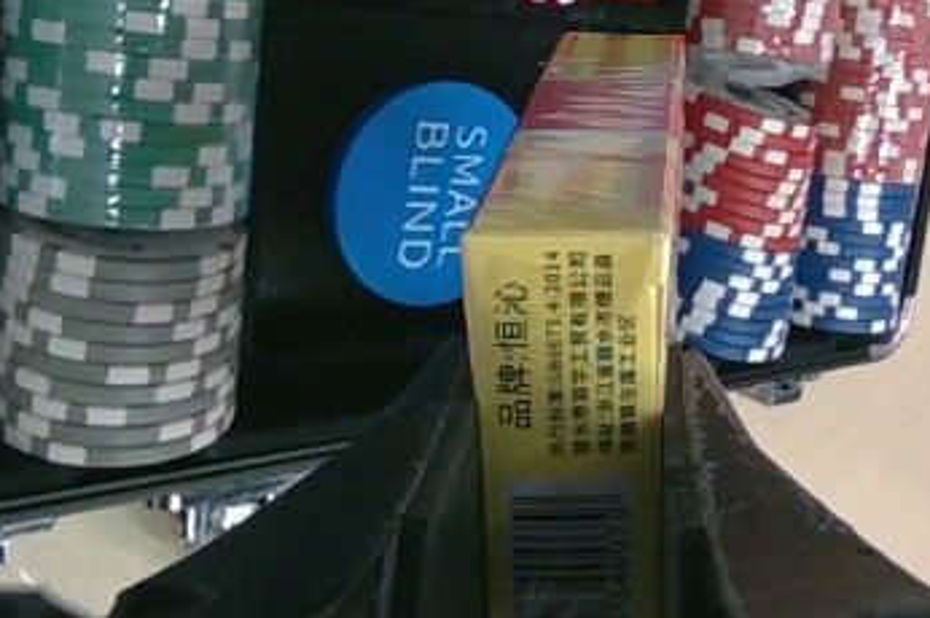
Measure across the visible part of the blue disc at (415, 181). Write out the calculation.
Physical size ~ 4.7 cm
Opposite edges: (378, 294), (449, 82)
Size in pixels = sqrt((449 - 378)**2 + (294 - 82)**2) = 224 px
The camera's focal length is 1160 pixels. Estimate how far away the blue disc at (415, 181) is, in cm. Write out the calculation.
Depth = focal length * physical size / size in pixels = 1160 * 4.7 / 224 = 24.3 cm
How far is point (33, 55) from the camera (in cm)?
17.0
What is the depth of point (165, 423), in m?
0.186
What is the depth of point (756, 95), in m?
0.285
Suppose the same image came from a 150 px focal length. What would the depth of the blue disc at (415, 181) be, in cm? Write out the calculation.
Depth = focal length * physical size / size in pixels = 150 * 4.7 / 224 = 3.1 cm
